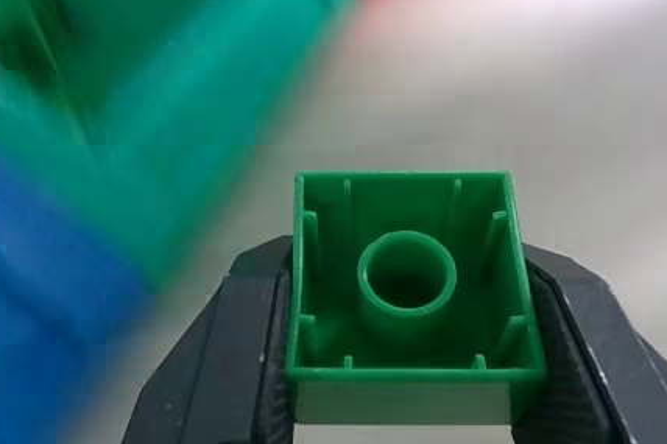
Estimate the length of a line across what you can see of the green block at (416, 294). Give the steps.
Actual size: about 3.3 cm
Edges: (416, 173), (416, 422)
Size in the image = 422 - 173 = 249 px
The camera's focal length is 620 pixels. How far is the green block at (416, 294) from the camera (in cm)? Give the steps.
Depth = focal length * actual size / size in the image = 620 * 3.3 / 249 = 8.2 cm
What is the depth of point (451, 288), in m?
0.079
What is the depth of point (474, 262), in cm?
8.9
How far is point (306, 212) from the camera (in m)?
0.084
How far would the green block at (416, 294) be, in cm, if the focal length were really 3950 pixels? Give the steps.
Depth = focal length * actual size / size in the image = 3950 * 3.3 / 249 = 52.3 cm
